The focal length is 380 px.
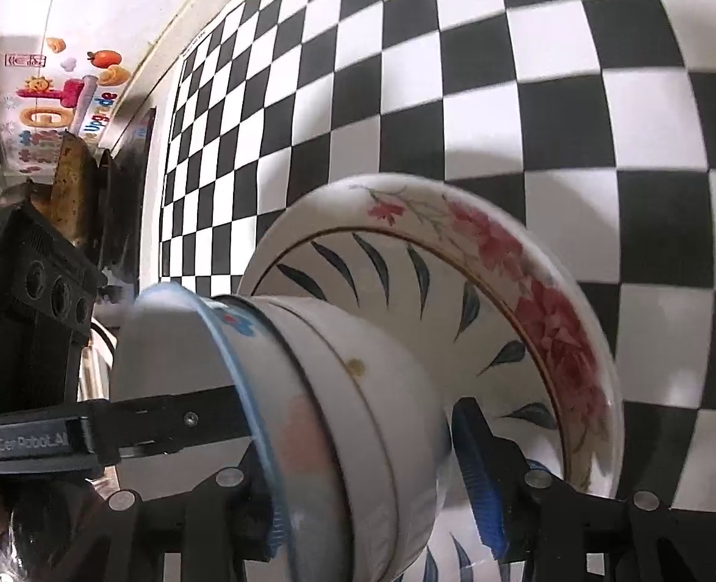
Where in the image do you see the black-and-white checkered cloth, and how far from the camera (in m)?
[629,79], 0.105 m

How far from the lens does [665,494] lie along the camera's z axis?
97mm

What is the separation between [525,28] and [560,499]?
186 mm

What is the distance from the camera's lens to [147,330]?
0.14 meters

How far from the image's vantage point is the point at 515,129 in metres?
0.14

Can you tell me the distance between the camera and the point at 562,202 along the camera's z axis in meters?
0.13

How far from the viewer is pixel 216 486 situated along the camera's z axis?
7.8cm

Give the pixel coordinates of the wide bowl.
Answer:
(507, 286)

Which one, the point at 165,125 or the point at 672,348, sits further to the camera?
the point at 165,125

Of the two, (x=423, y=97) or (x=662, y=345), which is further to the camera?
(x=423, y=97)

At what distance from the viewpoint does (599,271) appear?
12.2 cm

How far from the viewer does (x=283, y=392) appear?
0.09m

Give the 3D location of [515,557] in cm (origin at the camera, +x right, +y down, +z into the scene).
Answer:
(3.4, 6.0, 6.4)

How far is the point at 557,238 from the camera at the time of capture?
134 mm

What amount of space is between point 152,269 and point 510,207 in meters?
0.50

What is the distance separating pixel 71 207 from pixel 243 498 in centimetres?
63.4

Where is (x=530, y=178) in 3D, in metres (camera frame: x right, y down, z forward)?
(0.070, -0.047, 0.140)

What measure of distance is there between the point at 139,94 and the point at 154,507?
0.79 metres

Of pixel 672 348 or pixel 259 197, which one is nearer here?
pixel 672 348
